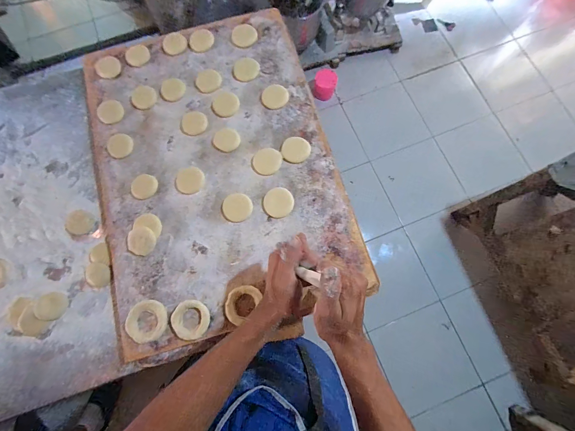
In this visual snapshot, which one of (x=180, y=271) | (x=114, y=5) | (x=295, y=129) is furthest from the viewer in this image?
(x=114, y=5)

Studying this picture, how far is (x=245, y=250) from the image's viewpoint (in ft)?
1.525

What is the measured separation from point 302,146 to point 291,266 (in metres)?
0.250

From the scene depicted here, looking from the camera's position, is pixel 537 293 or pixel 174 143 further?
pixel 537 293

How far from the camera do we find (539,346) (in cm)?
121.3

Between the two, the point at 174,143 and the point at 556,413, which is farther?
the point at 556,413

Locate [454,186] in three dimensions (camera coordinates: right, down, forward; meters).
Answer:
(0.905, -0.154, 1.467)

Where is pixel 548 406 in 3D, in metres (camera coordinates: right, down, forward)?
(1.097, 0.805, 1.140)

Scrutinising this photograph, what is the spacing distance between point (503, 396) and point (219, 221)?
1.490 m

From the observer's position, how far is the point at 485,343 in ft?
4.058

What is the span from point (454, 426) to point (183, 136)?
1.512m

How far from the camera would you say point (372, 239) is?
4.699 feet

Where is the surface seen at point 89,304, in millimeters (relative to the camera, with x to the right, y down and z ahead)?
(-351, 158, 479)

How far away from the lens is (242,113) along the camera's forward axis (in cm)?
52.9

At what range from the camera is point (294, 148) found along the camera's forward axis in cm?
49.5

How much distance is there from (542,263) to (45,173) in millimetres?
1863

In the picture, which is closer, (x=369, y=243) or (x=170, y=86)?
(x=170, y=86)

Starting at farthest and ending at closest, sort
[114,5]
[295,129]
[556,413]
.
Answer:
[114,5] → [556,413] → [295,129]

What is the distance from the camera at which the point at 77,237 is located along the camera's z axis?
1.676 feet

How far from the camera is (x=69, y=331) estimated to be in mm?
467

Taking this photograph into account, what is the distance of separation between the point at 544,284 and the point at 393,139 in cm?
100.3

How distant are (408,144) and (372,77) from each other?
0.540 meters

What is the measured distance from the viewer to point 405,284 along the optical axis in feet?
4.482
